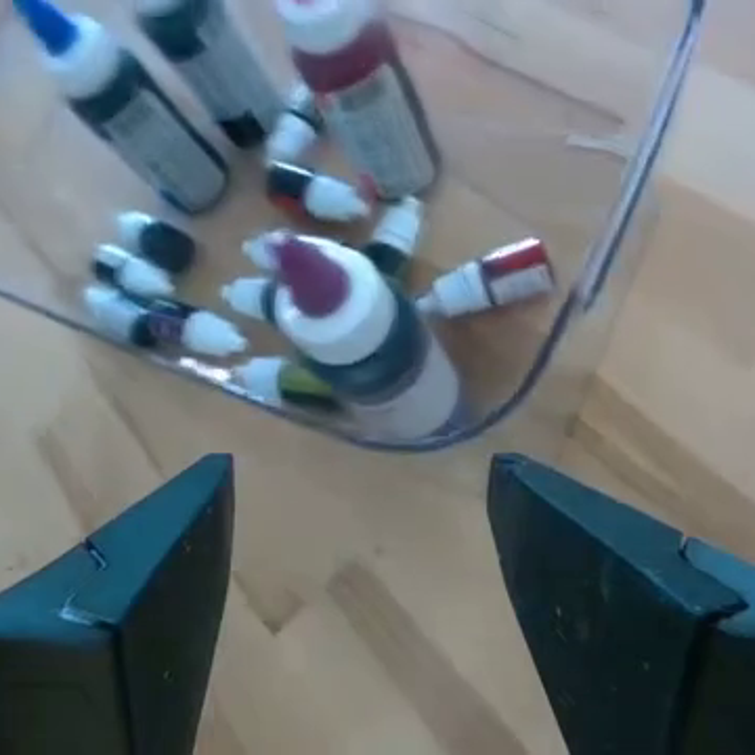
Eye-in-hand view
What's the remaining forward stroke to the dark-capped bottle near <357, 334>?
69 mm.
